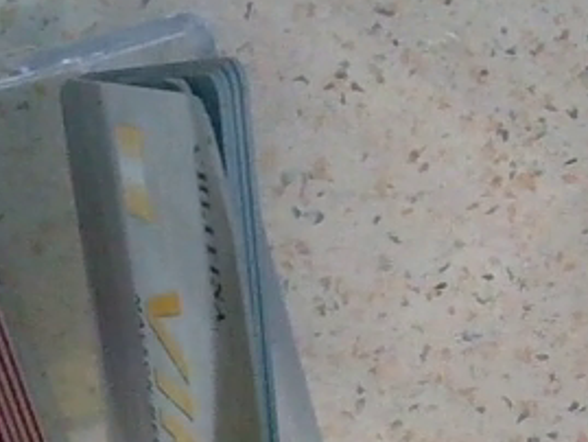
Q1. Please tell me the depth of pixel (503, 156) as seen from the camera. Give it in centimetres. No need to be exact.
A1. It's 18 cm away.

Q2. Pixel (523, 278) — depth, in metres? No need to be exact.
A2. Maybe 0.19 m.

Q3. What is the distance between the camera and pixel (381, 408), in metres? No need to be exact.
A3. Looks like 0.18 m.

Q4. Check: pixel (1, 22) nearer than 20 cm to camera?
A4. Yes

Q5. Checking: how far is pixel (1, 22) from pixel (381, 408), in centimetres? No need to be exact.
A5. ~11 cm

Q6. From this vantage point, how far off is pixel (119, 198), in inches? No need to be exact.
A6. 4 in or so.

